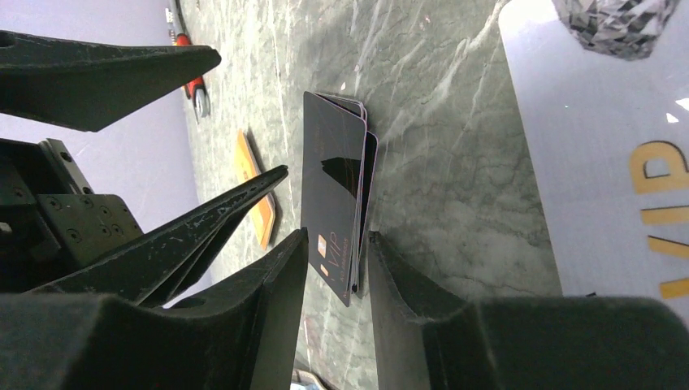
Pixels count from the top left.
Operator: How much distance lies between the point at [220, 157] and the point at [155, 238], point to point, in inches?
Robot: 12.4
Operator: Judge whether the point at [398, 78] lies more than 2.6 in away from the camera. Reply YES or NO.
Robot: YES.
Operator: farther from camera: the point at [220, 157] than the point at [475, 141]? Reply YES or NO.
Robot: YES.
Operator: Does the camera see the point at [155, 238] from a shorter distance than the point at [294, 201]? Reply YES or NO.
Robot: YES.
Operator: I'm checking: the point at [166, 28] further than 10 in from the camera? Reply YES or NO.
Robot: YES.
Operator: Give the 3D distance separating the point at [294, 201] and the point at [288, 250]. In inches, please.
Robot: 4.7
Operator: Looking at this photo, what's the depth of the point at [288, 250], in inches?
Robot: 4.5
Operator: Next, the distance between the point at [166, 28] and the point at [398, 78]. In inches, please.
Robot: 27.0
